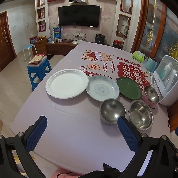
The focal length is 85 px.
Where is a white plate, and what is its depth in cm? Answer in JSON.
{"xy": [67, 83], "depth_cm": 45.5}
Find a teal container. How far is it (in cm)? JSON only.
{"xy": [150, 64], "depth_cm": 58.2}
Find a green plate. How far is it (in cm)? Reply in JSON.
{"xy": [129, 87], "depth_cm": 44.8}
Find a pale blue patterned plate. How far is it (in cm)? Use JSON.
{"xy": [102, 88], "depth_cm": 43.6}
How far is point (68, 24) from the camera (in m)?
1.677
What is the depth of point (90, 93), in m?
0.409
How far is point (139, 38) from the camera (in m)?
1.039
